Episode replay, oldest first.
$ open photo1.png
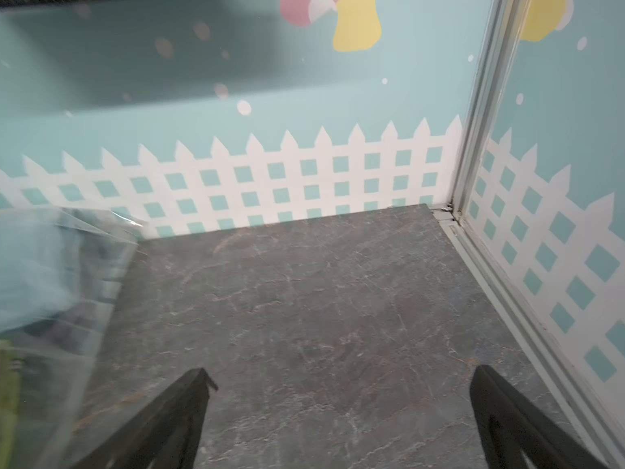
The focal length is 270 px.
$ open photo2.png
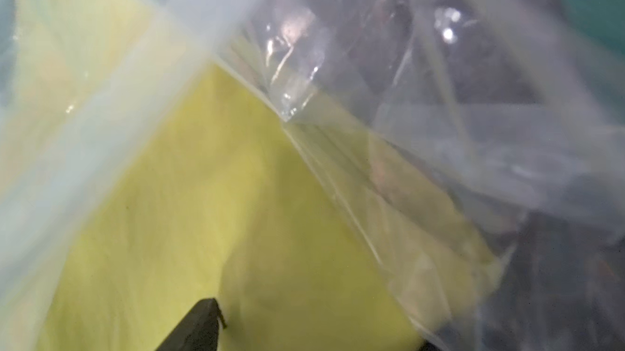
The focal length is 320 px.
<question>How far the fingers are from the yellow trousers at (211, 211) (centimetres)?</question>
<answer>about 4.6 cm</answer>
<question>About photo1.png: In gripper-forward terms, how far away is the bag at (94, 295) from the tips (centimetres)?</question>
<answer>about 23.0 cm</answer>
